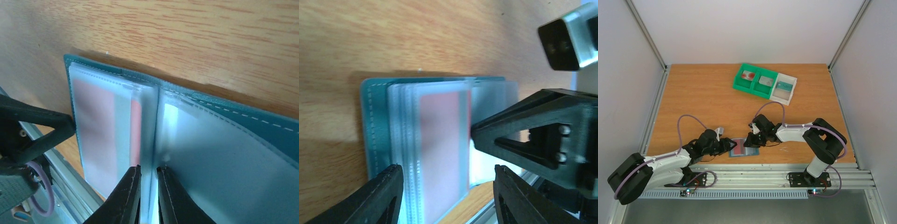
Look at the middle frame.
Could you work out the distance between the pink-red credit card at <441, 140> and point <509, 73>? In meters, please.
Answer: Around 0.14 meters, point to point.
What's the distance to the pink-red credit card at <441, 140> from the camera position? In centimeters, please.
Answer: About 12 centimeters from the camera.
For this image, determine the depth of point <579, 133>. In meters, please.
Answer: Somewhere near 0.12 meters.
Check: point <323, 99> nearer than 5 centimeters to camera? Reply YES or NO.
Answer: NO
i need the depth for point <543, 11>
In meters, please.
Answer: Its depth is about 0.29 meters.
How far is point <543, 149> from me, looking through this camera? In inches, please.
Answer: The depth is 6 inches.
